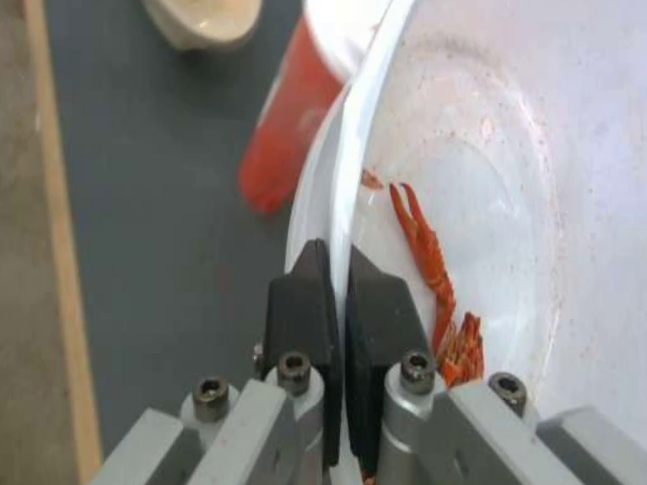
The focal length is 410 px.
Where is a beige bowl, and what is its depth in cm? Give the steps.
Pixel: (200, 7)
Endpoints: (146, 8), (260, 8)
Span in the image = 260 - 146 = 114 px
Real span ~ 11.9 cm
Distance from the camera = focal length * real span / span in the image = 410 * 11.9 / 114 = 42.8 cm
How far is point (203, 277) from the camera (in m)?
0.399
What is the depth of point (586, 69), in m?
0.196
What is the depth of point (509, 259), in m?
0.223
